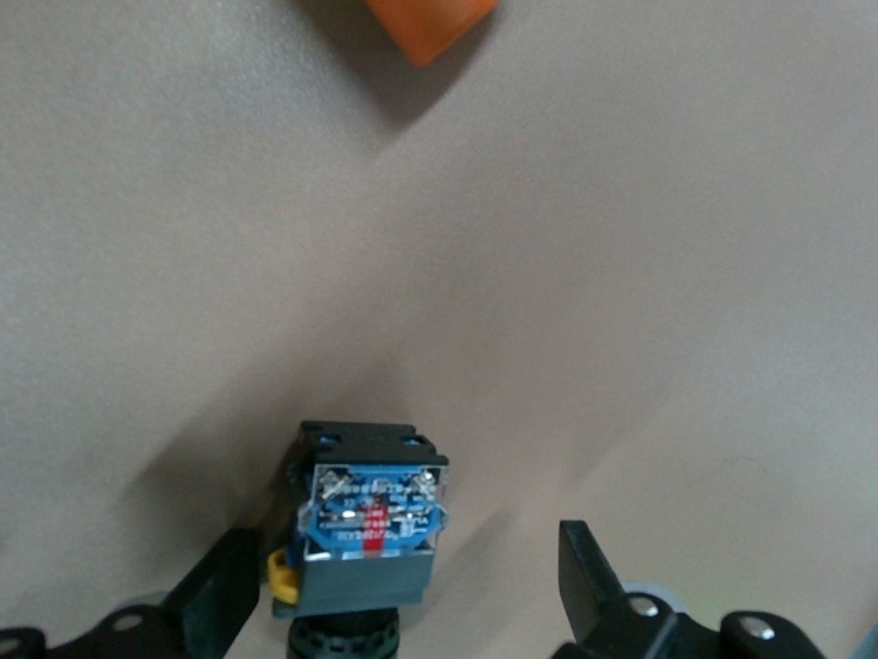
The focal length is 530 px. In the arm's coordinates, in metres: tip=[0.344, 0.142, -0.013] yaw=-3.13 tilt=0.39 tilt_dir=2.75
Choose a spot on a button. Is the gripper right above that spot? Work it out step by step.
Button: pixel (372, 521)
Going straight down, the gripper lands at: (410, 536)
Error right in the picture: about -0.017 m
Error up in the picture: about 0.027 m
Picture right, in the arm's axes = (cos(yaw), sin(yaw)) = (cos(-3.13), sin(-3.13)) = (-1.000, -0.012)
Picture up, in the arm's axes = (-sin(yaw), cos(yaw)) = (0.012, -1.000)
Move = error right * picture right + error up * picture up = -0.017 * (-1.000, -0.012) + 0.027 * (0.012, -1.000) = (0.017, -0.027) m
Goal = tip + move = (0.344, 0.142) + (0.017, -0.027) = (0.361, 0.115) m
Distance to move = sqrt(0.017^2 + (-0.027)^2) = 0.032 m
Lined up (within 0.02 m)? 0.032 >= 0.02, so no
